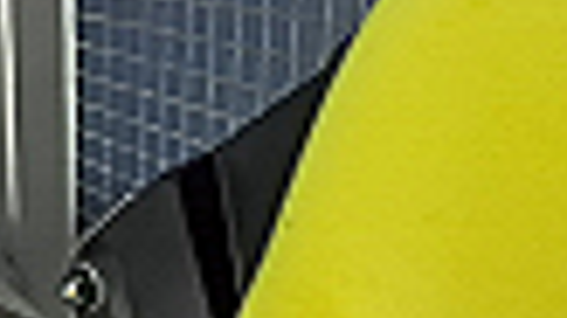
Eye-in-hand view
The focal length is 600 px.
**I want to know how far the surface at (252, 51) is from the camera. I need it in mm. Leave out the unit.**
838

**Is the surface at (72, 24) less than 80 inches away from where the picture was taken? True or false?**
True.

